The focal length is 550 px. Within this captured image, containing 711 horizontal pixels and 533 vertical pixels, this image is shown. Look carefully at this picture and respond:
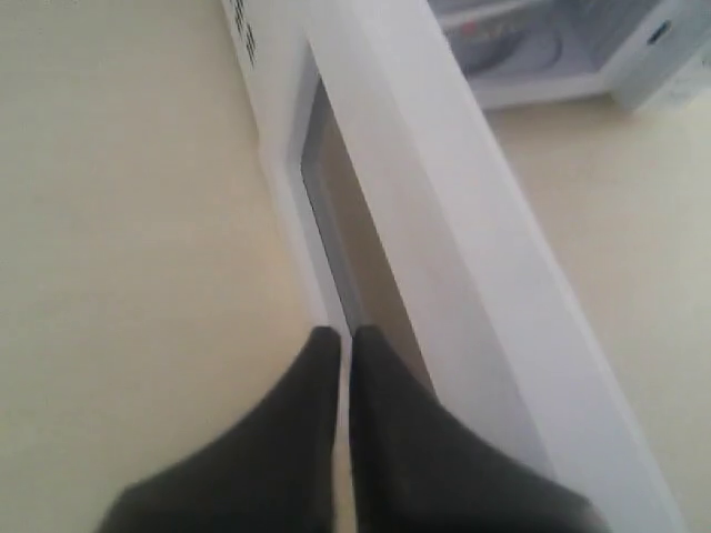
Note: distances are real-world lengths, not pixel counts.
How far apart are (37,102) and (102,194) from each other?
0.342 feet

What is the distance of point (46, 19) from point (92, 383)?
1.084 feet

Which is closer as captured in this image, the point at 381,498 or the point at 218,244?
the point at 381,498

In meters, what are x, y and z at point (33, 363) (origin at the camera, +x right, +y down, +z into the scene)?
(-0.207, 0.079, 0.358)

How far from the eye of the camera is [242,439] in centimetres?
7.2

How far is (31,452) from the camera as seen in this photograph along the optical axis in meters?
0.337

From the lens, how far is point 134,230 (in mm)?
410

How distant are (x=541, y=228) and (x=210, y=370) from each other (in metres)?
0.293

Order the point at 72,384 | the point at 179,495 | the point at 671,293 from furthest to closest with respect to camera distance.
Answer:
the point at 671,293, the point at 72,384, the point at 179,495

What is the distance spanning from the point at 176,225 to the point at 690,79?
0.420m

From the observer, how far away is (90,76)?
1.530 ft

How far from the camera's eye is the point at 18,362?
0.357 metres

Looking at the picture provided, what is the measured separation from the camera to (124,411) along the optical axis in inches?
13.99

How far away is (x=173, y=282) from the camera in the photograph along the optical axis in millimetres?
397

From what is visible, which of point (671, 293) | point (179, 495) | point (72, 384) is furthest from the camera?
point (671, 293)

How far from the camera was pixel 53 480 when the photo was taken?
0.332 meters

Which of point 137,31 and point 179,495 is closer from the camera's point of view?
point 179,495

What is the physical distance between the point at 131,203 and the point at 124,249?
1.51 inches

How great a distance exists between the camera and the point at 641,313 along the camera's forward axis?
1.478 ft

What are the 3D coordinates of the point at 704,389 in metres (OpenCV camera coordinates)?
(0.274, 0.115, 0.430)

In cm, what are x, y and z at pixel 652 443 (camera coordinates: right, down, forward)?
(21.9, 14.8, 40.4)

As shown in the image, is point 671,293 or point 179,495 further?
point 671,293

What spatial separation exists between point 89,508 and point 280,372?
0.137 m
